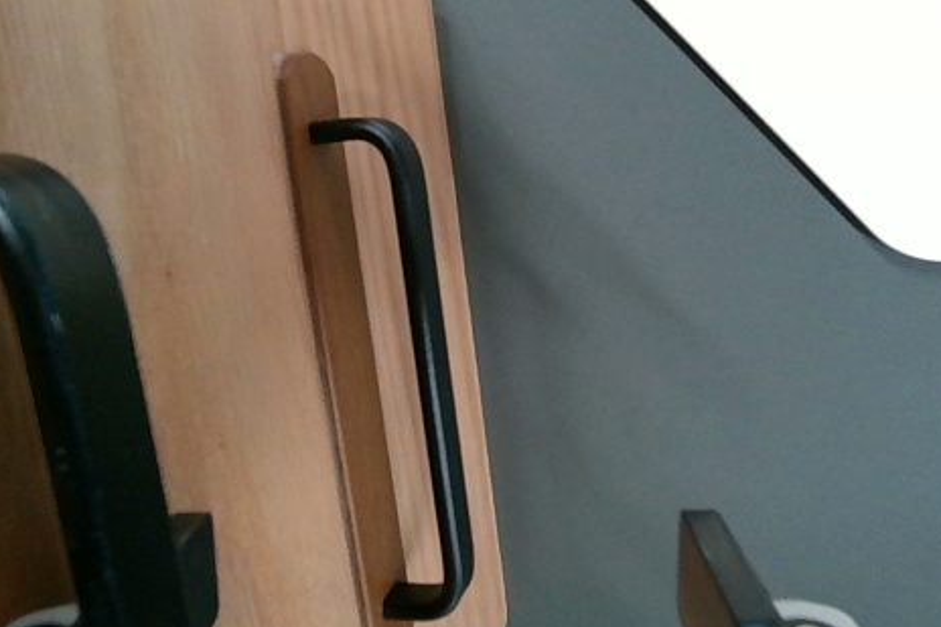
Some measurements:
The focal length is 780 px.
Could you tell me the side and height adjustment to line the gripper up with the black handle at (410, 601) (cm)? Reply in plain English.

1.8 cm to the left and 7.6 cm down should do it.

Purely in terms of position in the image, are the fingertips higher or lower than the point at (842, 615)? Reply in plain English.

The fingertips are higher in the image.

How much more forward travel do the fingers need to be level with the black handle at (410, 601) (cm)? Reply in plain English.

9.7 cm.

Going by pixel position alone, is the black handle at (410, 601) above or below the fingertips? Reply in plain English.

The black handle at (410, 601) appears below the fingertips in the picture.

